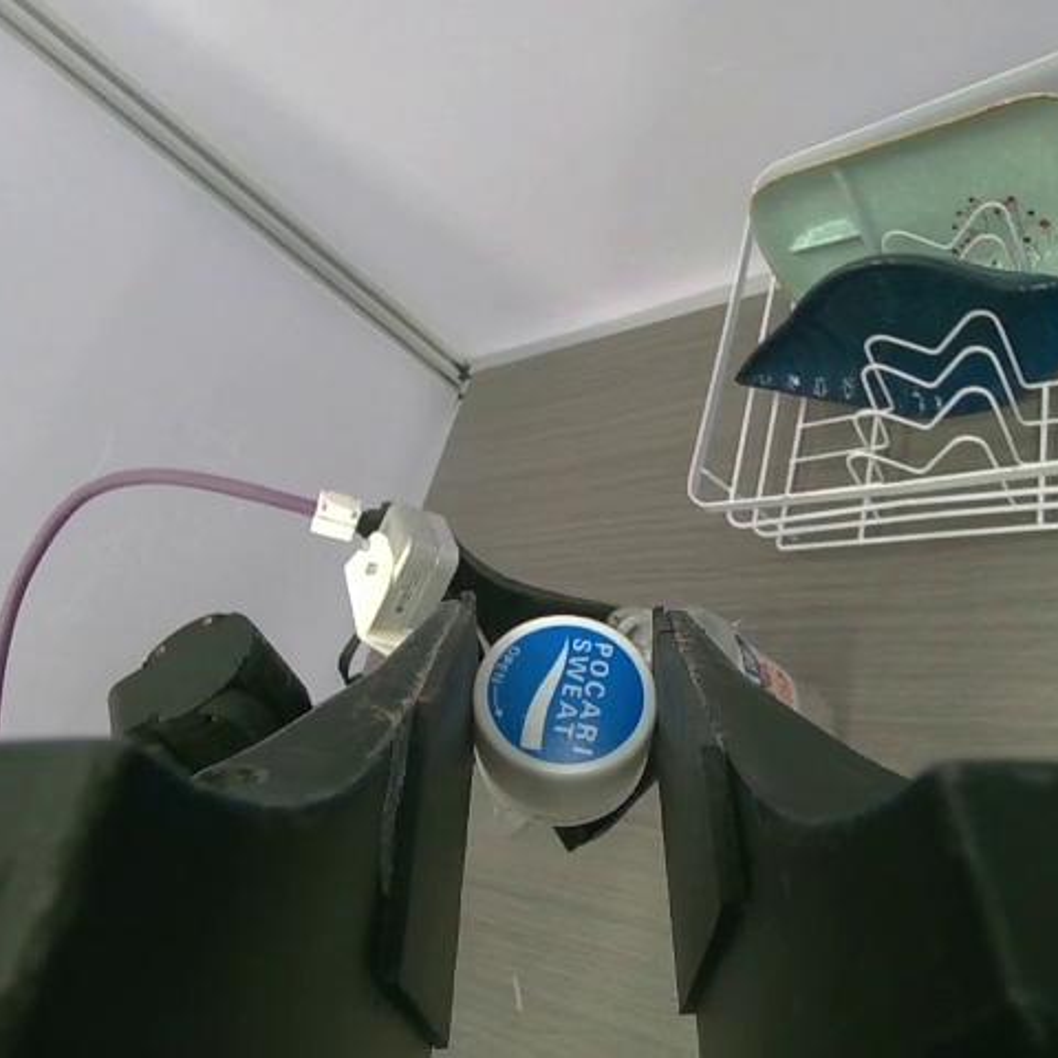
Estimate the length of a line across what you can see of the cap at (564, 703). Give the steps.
Real size ≈ 3.3 cm
Endpoints: (564, 616), (564, 827)
Size in pixels = 827 - 616 = 211 px
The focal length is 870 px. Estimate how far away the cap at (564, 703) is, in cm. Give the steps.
Distance from the camera = focal length × real size / size in pixels = 870 × 3.3 / 211 = 13.6 cm
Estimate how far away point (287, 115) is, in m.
0.79
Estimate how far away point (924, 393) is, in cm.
55.2
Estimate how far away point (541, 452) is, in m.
0.87
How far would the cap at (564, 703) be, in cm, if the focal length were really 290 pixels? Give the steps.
Distance from the camera = focal length × real size / size in pixels = 290 × 3.3 / 211 = 4.5 cm
